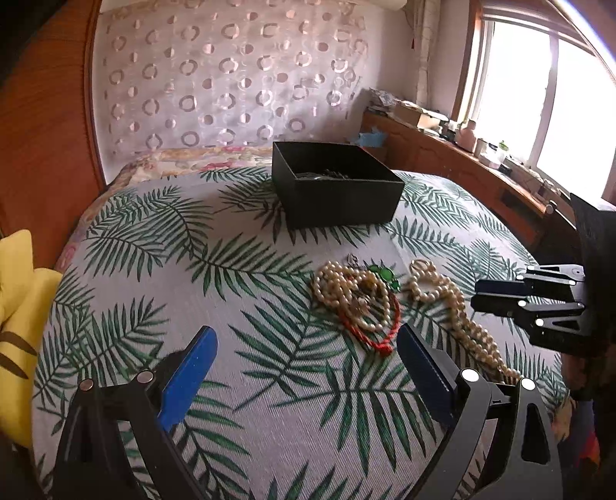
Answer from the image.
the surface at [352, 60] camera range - 151 cm
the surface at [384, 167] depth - 27 cm
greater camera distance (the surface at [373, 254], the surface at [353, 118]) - The surface at [353, 118]
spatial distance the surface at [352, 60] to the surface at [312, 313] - 228 cm
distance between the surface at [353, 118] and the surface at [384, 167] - 210 cm
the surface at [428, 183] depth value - 41 cm
